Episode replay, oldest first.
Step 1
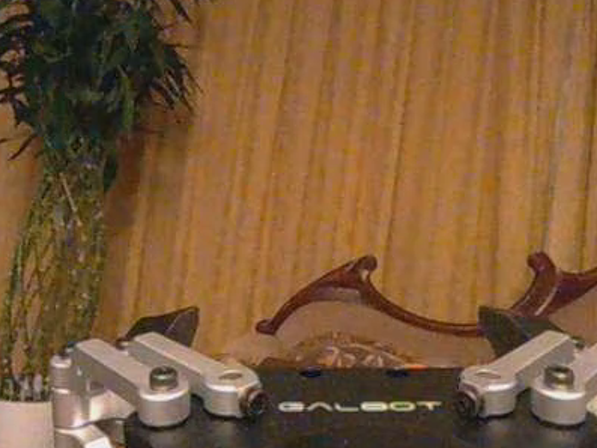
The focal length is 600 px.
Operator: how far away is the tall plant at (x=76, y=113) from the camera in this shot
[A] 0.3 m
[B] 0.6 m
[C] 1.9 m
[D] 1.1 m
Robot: [C]
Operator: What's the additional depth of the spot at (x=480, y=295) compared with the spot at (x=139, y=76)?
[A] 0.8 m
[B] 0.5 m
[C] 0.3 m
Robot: [B]
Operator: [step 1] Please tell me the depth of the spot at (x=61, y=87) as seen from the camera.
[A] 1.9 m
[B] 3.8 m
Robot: [A]
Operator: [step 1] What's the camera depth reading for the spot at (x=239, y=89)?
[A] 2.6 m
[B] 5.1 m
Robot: [A]
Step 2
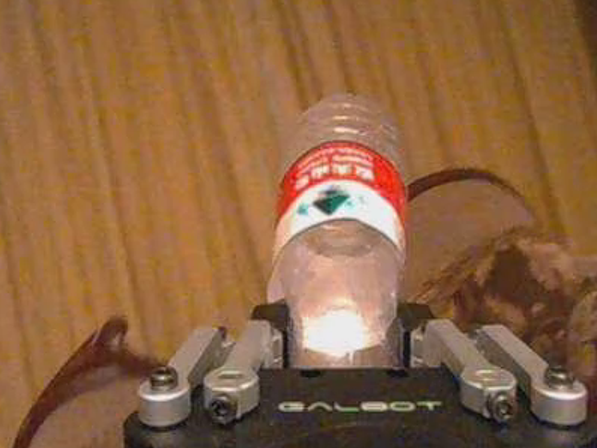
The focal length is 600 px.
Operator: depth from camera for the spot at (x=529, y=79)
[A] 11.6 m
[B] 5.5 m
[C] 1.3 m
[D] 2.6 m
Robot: [D]
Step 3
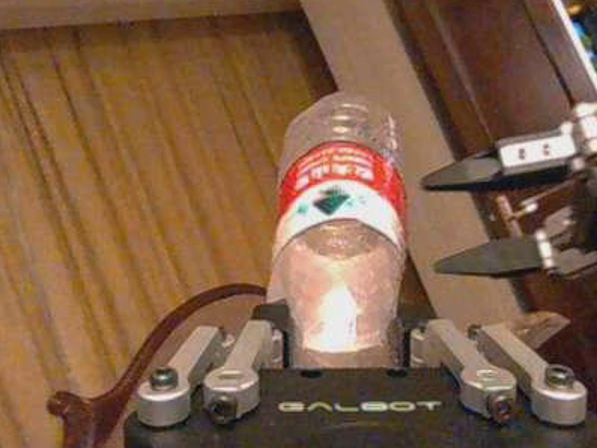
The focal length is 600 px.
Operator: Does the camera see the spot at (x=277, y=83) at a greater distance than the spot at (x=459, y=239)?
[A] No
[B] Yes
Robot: [B]
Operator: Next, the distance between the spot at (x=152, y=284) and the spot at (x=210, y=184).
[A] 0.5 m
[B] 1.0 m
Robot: [A]
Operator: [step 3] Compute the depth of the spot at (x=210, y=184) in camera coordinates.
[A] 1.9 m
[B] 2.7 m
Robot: [B]
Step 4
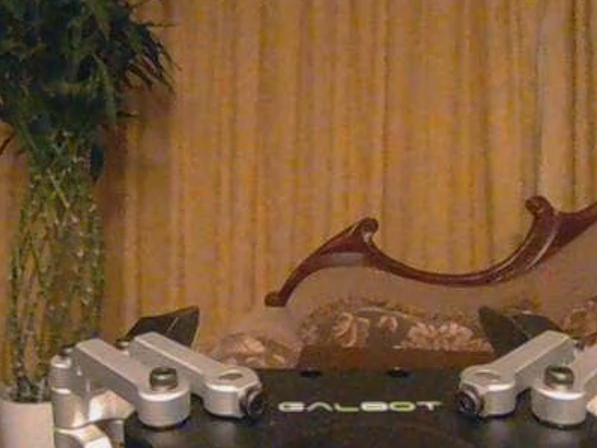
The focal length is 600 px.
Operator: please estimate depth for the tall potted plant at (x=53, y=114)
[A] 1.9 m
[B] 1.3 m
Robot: [A]
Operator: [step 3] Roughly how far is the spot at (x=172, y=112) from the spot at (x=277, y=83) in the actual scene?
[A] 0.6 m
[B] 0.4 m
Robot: [A]
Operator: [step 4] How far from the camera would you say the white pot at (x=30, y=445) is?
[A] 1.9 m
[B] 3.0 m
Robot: [A]
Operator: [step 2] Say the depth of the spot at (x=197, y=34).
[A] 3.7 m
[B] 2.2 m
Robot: [B]
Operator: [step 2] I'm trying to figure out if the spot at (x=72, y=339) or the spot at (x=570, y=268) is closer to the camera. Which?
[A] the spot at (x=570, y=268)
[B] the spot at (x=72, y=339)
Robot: [A]
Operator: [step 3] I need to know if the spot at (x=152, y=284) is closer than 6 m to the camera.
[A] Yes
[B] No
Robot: [A]
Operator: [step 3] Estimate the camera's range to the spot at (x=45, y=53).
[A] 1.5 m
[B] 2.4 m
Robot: [B]
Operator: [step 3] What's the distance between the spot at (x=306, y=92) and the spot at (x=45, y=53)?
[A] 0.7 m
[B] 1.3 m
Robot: [B]
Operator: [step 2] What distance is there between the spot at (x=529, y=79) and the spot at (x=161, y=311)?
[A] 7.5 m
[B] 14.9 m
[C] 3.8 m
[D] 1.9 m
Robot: [D]
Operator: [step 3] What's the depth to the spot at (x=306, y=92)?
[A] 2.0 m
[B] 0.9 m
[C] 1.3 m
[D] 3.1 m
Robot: [D]
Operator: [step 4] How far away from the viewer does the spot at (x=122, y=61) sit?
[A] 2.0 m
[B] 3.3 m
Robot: [A]
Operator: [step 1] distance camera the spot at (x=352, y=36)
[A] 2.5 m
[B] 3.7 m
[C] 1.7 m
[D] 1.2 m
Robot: [A]
